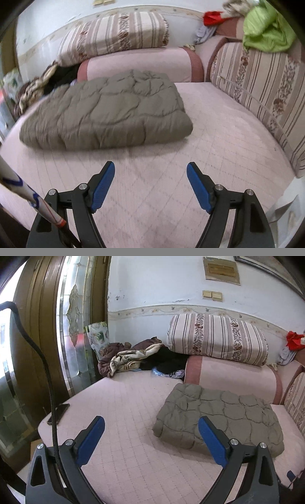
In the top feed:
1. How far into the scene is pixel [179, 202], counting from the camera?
~16.9 centimeters.
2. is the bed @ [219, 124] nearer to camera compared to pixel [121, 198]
No.
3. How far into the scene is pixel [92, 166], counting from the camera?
~22.8 centimeters.
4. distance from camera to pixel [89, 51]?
~54.1 centimeters.
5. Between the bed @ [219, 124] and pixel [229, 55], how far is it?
~46.9 centimeters.
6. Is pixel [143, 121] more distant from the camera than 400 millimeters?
No.
